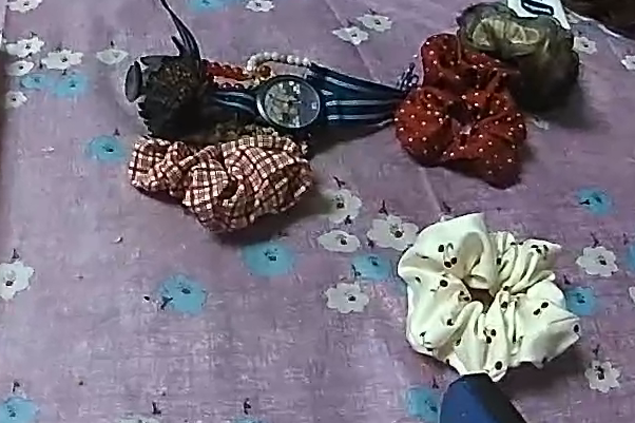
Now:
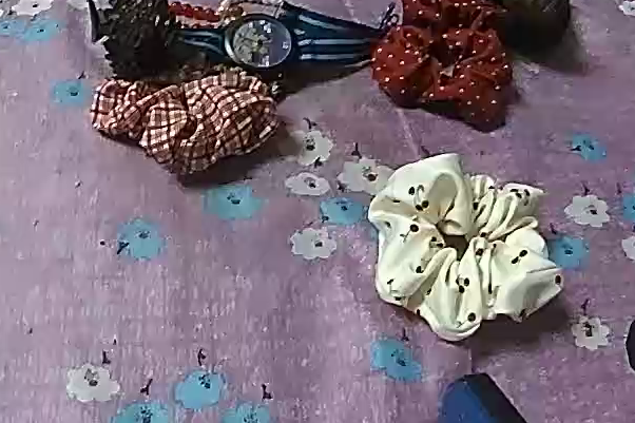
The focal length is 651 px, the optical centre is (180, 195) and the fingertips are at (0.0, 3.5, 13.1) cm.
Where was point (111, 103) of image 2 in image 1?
[150, 162]
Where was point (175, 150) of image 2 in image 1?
[217, 210]
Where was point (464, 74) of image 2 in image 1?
[482, 134]
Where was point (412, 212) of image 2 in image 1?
[441, 268]
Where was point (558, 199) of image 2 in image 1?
[570, 251]
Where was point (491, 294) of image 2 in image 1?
[515, 344]
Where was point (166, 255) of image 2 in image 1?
[208, 310]
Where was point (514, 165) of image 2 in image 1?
[529, 219]
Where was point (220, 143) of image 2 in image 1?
[259, 203]
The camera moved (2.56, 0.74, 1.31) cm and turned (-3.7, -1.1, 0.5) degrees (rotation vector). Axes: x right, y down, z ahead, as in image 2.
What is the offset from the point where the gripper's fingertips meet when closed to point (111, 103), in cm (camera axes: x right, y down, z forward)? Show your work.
In image 1: (150, 162)
Lens distortion: small
Without the rotation = (150, 162) rotated by (3.7, 1.1, -0.5) degrees = (162, 120)
Shift in x = 162 - 111 = 51 px
Pixels from centre = 162 - 180 = -18 px
Depth = (focal length * move right - pixels from centre * move ahead) / shift = (651 * 2.56 - (-18) * 1.31) / 51 = (1666.56 - (-23.58)) / 51 = 1690.14 / 51 = 33.1 cm
Right of the camera = (x - centre x) * depth / focal length = (111 - 180) * 33.1 / 651 = -3.5 cm
Down from the camera = (y - centre y) * depth / focal length = (103 - 195) * 33.1 / 651 = -4.7 cm
Offset = (right, down, depth) - fingertips = (-3.5, -4.7, 33.1) - (0.0, 3.5, 13.1) = (-3.5, -8.2, 20.0) cm
If I closed now, would that point be between the fingertips? no
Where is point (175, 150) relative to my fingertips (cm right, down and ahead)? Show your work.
In image 1: (217, 210)
Lens distortion: small
Without the rotation = (217, 210) rotated by (3.7, 1.1, -0.5) degrees = (230, 168)
Shift in x = 230 - 175 = 55 px
Pixels from centre = 230 - 180 = 50 px
Depth = (focal length * move right - pixels from centre * move ahead) / shift = (651 * 2.56 - 50 * 1.31) / 55 = (1666.56 - 65.5) / 55 = 1601.06 / 55 = 29.1 cm
Right of the camera = (x - centre x) * depth / focal length = (175 - 180) * 29.1 / 651 = -0.2 cm
Down from the camera = (y - centre y) * depth / focal length = (150 - 195) * 29.1 / 651 = -2.0 cm
Offset = (right, down, depth) - fingertips = (-0.2, -2.0, 29.1) - (0.0, 3.5, 13.1) = (-0.2, -5.5, 16.0) cm
If I closed now, would that point be between the fingertips? no
